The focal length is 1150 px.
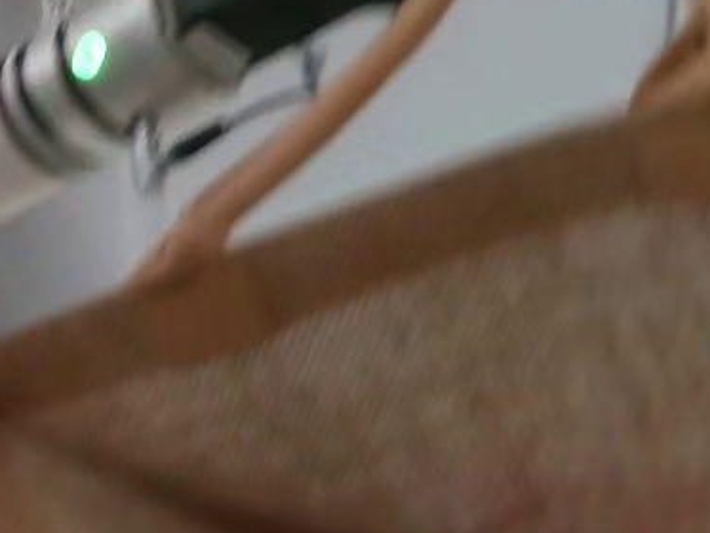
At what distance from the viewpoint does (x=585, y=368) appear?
332 mm

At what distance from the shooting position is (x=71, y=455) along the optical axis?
0.403m

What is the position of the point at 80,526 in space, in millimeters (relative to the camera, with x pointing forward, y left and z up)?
(392, 91, -87)

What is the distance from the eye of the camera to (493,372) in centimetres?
34.1

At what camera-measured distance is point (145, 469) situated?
0.403 metres

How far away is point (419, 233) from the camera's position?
32.3 cm

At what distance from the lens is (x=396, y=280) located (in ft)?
1.092

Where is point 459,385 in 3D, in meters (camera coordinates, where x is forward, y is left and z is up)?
(0.346, -0.031, -0.036)

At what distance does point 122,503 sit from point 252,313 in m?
0.101

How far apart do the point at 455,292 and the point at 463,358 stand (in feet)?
0.074

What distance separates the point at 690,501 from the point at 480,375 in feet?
0.249

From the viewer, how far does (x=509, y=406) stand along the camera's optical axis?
1.135 ft

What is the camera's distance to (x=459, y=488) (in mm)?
371

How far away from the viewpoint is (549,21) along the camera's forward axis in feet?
2.851

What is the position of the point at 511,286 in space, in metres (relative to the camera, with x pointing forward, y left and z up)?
(0.326, -0.044, -0.006)
